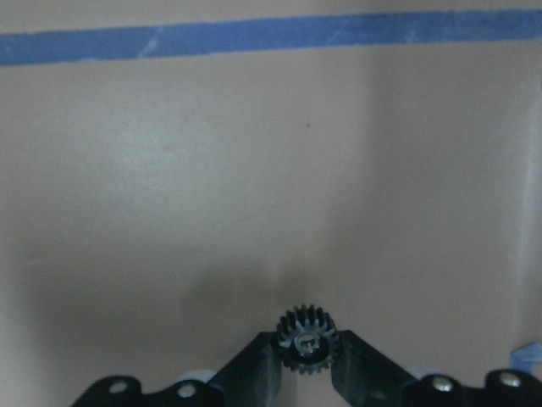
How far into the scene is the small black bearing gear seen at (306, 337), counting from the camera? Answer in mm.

140

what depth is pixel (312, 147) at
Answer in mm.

141

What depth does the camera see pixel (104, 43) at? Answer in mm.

131

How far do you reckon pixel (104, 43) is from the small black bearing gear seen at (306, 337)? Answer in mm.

122

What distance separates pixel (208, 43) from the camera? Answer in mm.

132

